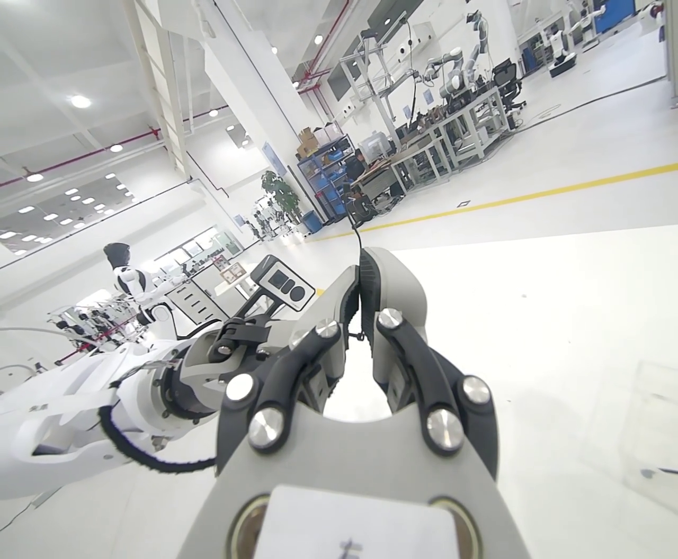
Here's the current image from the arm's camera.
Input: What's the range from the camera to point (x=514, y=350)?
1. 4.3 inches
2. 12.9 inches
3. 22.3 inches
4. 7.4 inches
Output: 2.
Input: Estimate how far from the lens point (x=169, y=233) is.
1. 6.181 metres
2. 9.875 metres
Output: 1.
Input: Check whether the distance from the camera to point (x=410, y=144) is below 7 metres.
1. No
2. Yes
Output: 2.
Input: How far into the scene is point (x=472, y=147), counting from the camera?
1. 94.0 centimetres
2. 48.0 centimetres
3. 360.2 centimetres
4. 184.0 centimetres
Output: 3.
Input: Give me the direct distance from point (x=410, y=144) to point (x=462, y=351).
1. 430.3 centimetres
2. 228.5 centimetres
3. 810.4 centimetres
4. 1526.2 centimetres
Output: 1.
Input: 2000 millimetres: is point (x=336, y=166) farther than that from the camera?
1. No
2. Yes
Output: 2.
